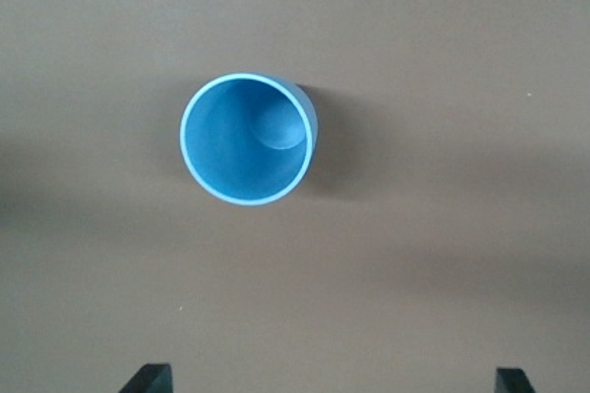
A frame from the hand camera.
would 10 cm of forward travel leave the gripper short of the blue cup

yes

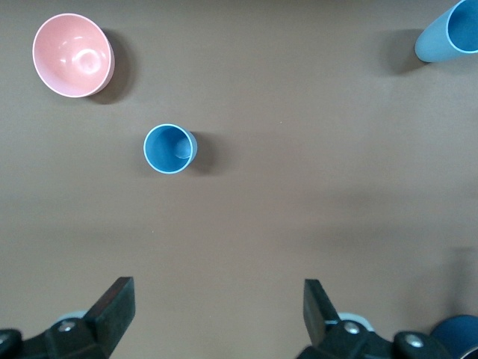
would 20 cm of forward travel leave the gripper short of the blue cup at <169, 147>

yes

